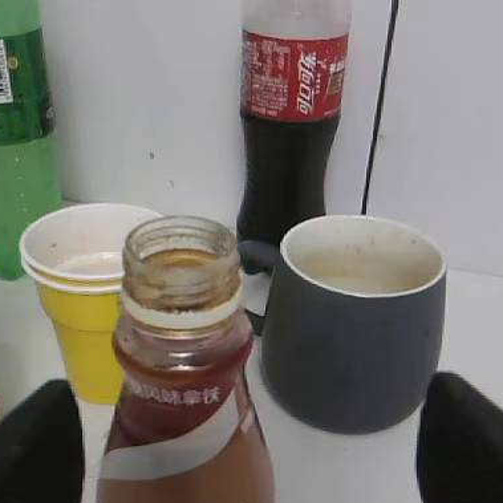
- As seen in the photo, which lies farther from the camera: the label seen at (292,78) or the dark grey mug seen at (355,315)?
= label
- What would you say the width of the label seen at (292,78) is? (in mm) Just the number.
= 55
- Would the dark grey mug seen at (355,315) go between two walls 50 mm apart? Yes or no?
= no
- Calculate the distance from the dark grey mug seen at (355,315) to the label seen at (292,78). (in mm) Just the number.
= 146
